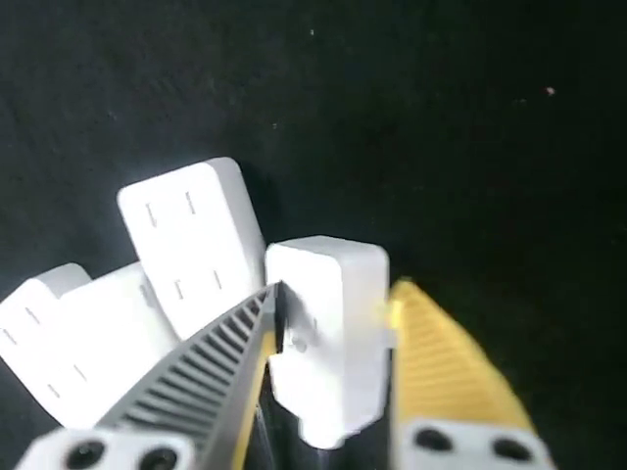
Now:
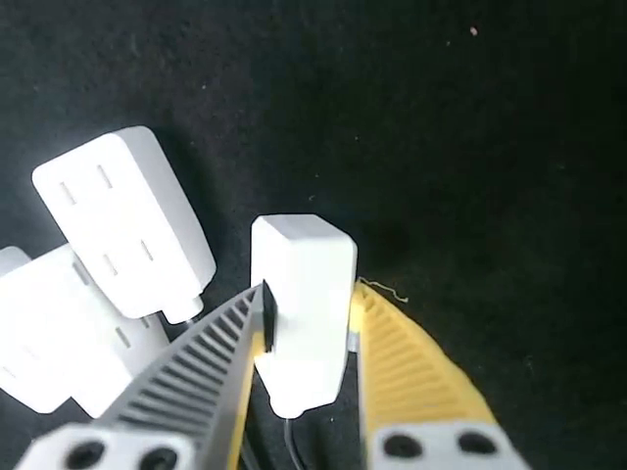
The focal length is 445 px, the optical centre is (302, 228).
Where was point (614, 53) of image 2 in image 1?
out of view
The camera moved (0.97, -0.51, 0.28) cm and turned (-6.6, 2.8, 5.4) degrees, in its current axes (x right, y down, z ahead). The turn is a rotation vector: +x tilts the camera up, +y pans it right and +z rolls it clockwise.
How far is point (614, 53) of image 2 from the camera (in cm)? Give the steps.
In image 1: out of view, so can't triangulate
Estimated depth ≈ 11.6 cm
